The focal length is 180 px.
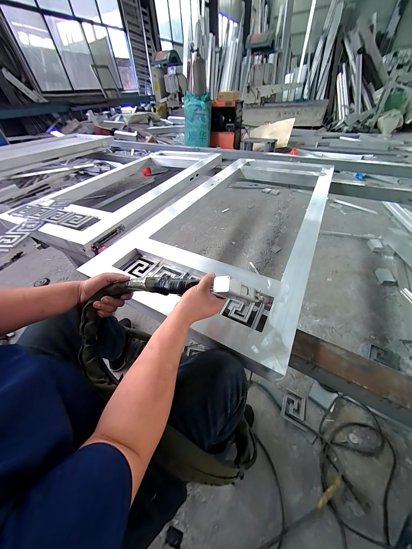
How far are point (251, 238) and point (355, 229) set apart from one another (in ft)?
3.47

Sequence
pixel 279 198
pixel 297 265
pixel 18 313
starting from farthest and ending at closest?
pixel 279 198 → pixel 297 265 → pixel 18 313

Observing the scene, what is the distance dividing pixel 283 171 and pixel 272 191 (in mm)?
1096

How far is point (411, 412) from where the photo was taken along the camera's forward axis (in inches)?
14.90

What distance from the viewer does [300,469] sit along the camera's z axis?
0.63m

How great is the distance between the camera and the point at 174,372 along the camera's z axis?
0.32 metres

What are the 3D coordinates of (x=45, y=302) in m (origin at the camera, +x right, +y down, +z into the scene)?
(-0.343, 0.060, 0.385)

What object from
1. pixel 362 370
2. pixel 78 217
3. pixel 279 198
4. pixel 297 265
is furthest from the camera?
pixel 279 198

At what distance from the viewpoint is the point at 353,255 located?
1.39m

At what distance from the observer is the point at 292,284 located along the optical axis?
531 mm

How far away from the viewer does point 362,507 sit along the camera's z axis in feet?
1.84

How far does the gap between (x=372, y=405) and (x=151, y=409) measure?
20.12 inches

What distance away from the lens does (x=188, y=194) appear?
106.6 centimetres

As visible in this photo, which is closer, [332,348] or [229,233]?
[332,348]

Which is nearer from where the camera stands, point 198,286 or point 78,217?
point 198,286

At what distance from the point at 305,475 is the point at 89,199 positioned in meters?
3.00

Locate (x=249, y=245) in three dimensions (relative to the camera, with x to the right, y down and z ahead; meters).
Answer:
(0.376, -0.251, 1.545)

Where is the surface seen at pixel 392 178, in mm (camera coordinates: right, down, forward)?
(1690, -871, 1633)

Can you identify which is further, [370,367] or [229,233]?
[229,233]

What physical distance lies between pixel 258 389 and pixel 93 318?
29.18 inches

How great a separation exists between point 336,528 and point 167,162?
7.618ft

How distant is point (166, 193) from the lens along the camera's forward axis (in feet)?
3.74

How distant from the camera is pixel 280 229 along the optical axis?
5.591 ft
